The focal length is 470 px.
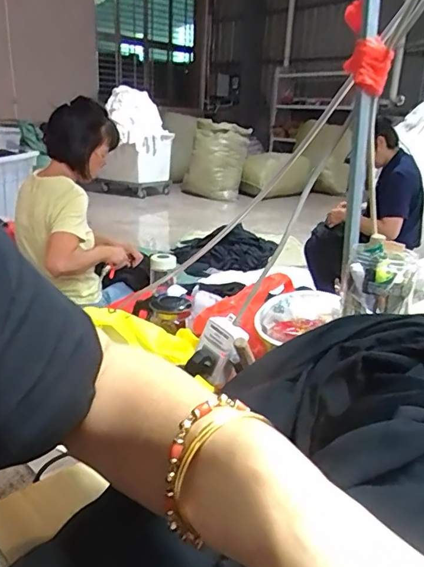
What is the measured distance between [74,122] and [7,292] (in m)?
1.429

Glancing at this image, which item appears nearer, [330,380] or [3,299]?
[3,299]

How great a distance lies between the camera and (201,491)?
0.206 m

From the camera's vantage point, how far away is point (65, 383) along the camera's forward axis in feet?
0.907

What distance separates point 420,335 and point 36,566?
0.374 metres

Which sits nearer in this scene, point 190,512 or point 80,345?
point 190,512

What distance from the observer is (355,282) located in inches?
23.74

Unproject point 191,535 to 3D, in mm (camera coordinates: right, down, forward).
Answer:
(-10, 120, 224)

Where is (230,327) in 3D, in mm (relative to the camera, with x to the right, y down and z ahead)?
(27, 64, 676)

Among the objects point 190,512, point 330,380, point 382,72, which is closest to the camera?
point 190,512

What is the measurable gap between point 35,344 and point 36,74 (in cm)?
155.4

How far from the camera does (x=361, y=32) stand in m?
0.557

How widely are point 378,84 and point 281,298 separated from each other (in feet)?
1.158

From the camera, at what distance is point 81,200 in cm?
152.6

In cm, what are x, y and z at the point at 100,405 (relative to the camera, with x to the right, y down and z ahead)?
(-6.7, 7.3, 28.3)

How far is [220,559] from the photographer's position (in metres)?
0.283

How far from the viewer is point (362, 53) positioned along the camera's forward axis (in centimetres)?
54.0

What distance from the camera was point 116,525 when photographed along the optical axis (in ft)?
0.977

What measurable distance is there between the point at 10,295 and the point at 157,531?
6.79 inches

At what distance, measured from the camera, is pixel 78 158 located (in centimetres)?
154.0

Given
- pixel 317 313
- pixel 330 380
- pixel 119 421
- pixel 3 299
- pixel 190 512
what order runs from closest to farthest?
pixel 190 512, pixel 3 299, pixel 119 421, pixel 330 380, pixel 317 313

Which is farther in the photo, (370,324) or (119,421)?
(370,324)

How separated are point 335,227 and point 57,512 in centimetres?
212.1
